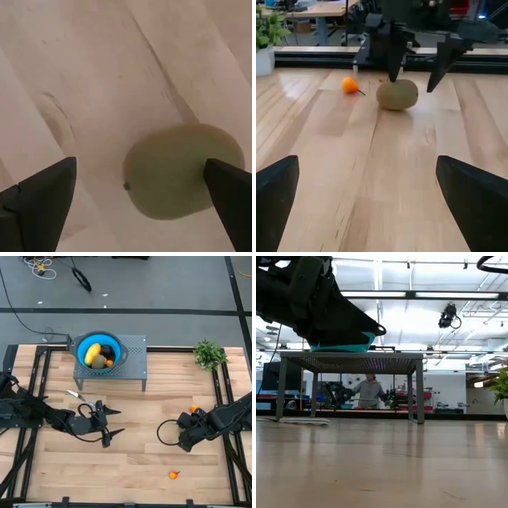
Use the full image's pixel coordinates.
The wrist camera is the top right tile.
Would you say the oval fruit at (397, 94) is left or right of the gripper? right
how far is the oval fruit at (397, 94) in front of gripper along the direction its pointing about 27.3 centimetres
